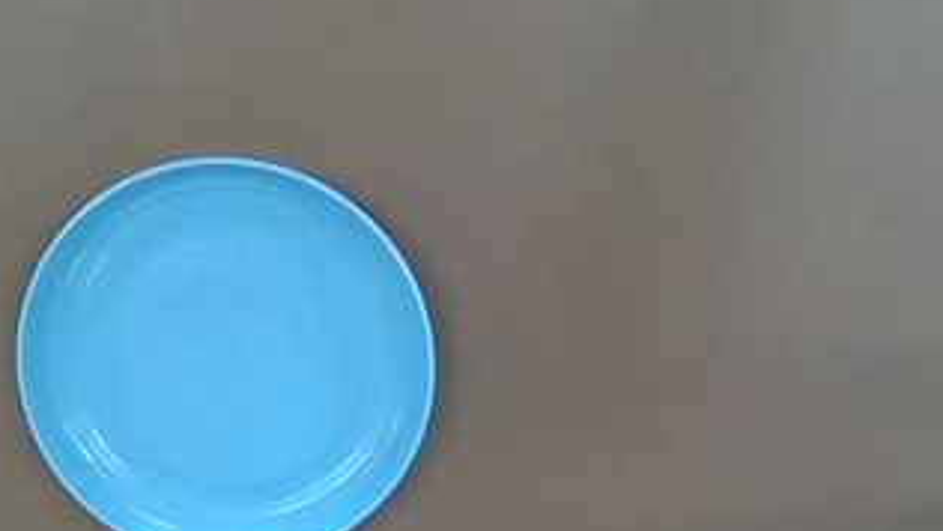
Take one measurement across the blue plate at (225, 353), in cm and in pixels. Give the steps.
True size ≈ 19.9 cm
Edges: (19, 360), (434, 360)
Apparent size = 434 − 19 = 415 px
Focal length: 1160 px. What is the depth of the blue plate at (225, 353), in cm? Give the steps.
Depth = focal length × true size ÷ apparent size = 1160 × 19.9 ÷ 415 = 55.6 cm
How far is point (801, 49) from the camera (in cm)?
53.4
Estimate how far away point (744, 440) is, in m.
0.585
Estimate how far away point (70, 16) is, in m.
0.528
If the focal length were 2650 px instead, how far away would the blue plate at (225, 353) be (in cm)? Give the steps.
Depth = focal length × true size ÷ apparent size = 2650 × 19.9 ÷ 415 = 127.1 cm
